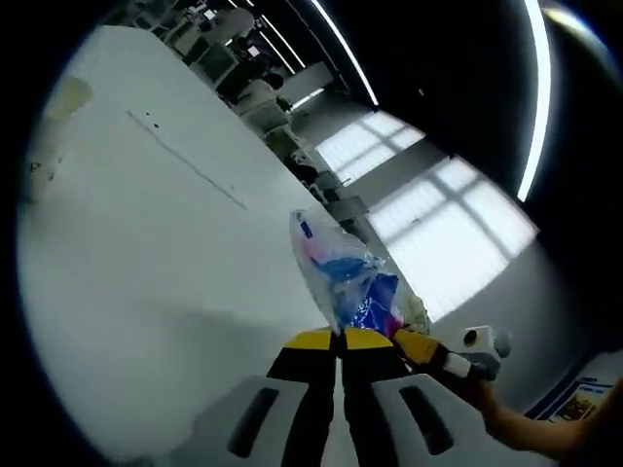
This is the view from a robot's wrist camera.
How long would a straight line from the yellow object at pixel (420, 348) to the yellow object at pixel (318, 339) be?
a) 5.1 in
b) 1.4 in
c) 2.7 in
a) 5.1 in
